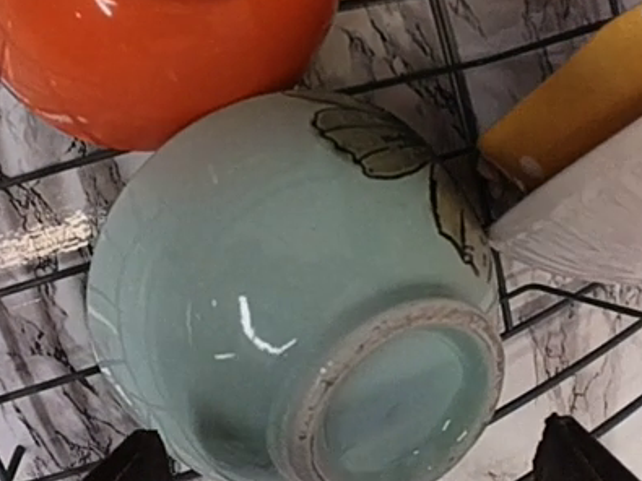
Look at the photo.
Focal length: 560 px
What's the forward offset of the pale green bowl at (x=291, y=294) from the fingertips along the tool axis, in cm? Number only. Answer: 2.2
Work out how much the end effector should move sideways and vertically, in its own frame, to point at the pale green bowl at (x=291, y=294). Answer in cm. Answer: left: 1.2 / up: 2.1
